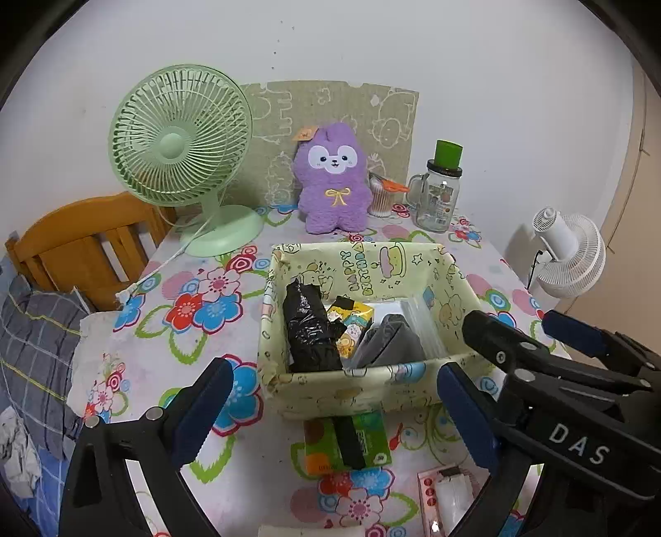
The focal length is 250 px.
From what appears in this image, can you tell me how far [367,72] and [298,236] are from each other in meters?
0.37

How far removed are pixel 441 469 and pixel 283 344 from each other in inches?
7.61

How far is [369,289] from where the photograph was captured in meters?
0.30

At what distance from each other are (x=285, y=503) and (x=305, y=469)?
0.04m

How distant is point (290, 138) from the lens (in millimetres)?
454

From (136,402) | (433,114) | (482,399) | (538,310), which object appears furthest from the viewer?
(433,114)

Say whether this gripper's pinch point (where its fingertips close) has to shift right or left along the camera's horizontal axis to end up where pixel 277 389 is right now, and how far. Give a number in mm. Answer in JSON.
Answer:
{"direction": "left", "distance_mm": 35}

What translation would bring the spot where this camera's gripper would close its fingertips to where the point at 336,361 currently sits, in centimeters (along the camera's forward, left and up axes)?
(9.4, -0.3, -3.1)

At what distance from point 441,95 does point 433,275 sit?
1.446 feet

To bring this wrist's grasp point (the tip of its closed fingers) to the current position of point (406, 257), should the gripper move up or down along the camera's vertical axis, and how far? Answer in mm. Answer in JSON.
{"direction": "up", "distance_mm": 70}

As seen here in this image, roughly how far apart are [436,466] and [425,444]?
0.088 ft

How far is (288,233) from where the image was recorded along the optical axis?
463mm

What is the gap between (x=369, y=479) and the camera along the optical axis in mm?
180

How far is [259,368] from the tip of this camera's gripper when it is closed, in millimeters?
59

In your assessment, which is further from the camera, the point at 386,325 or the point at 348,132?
the point at 348,132

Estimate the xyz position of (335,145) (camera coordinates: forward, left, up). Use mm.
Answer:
(420, -3, 268)

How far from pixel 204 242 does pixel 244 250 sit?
7.7 centimetres

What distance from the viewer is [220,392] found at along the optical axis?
0.10 meters

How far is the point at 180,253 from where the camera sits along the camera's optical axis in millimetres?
412

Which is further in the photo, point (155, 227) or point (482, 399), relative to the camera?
point (155, 227)

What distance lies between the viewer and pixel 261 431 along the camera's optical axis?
0.691 ft

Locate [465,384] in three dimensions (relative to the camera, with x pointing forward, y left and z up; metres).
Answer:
(0.080, -0.049, -0.035)

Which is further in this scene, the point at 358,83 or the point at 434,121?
the point at 434,121

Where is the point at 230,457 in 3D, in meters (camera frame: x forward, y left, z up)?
(0.187, 0.097, -0.159)

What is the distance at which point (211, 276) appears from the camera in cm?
36.9

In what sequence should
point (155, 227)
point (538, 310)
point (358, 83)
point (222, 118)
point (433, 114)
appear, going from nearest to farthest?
point (222, 118) < point (538, 310) < point (358, 83) < point (433, 114) < point (155, 227)

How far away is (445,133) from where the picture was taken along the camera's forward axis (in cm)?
46.6
